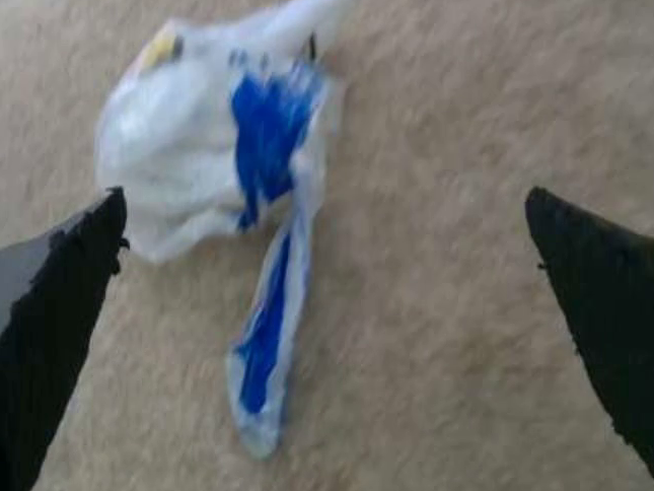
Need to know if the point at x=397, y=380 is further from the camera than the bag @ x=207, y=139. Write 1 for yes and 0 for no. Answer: 0
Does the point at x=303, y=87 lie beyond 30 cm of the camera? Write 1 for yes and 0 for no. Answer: 0
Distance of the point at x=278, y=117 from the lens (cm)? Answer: 19.5 cm
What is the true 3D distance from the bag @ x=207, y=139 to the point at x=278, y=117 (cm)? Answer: 7.5 cm
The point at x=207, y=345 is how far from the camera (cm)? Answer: 23.0 cm
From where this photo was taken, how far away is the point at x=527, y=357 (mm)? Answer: 186 mm
